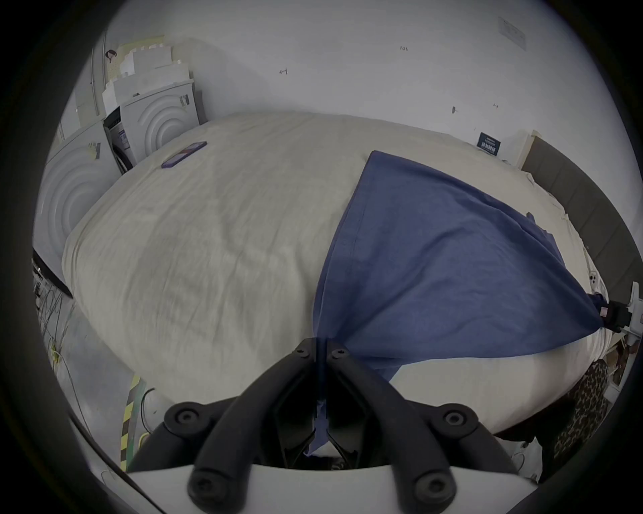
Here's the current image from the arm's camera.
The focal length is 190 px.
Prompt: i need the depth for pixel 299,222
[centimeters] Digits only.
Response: 24.3

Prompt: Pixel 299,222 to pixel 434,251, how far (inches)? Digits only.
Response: 7.0

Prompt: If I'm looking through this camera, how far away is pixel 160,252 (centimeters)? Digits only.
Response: 20.7

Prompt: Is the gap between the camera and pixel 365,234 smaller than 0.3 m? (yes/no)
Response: yes

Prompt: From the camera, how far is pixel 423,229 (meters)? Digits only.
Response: 0.233

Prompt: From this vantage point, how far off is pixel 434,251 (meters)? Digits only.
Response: 0.211

